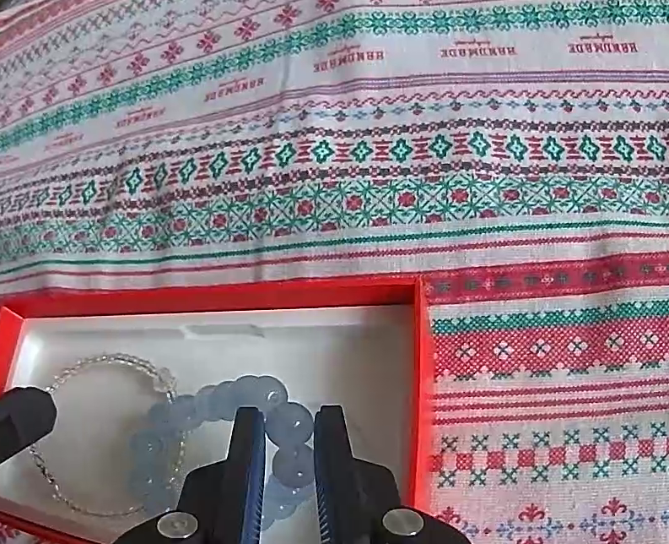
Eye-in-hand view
Of the point at 91,455 and the red box at 425,364, which lies nearer to the camera?
Answer: the red box at 425,364
Of the point at 477,78 and the point at 614,407, which lies nearer to the camera?
Answer: the point at 614,407
Of the point at 597,297 and the point at 377,101, which lies nearer to the camera?
Answer: the point at 597,297
Of the point at 321,112 and the point at 573,381, which lies nearer to the camera?
Answer: the point at 573,381
How far off is the point at 614,407 from the red box at 425,364? Answer in metres.
Answer: 0.083 m
